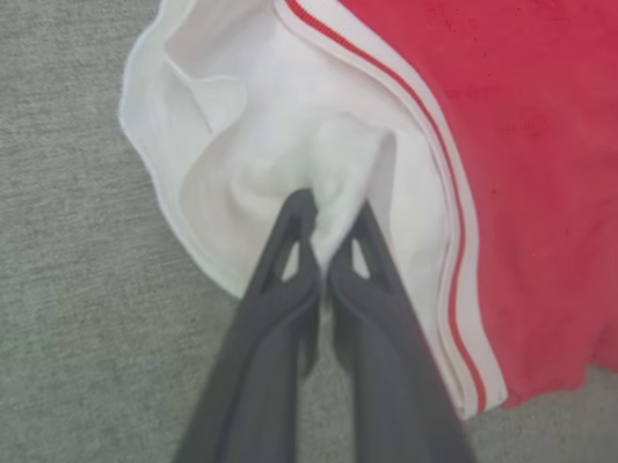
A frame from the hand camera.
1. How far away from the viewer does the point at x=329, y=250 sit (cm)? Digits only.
8.6
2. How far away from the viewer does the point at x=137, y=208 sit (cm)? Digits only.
15.6
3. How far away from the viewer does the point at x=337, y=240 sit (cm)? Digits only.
8.7
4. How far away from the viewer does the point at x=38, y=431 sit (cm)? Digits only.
14.6
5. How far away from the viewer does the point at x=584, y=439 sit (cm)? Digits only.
18.2
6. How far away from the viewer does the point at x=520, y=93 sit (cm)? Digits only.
18.1
